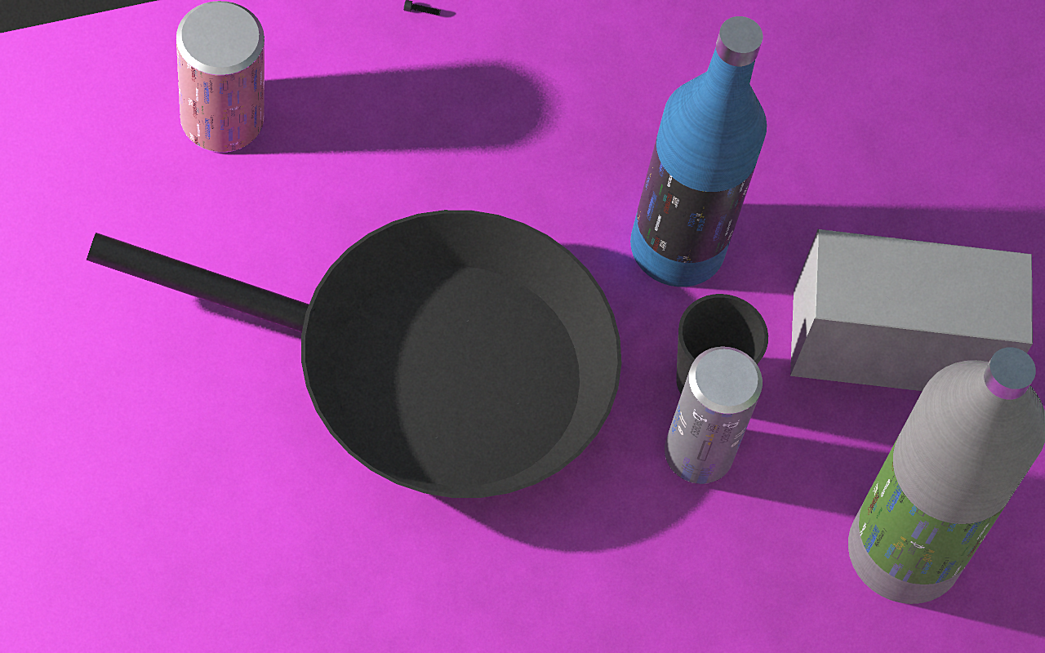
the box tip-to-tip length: 0.18 m.
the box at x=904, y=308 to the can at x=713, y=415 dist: 0.18 m.
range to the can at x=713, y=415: 1.85 m.
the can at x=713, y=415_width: 0.05 m.
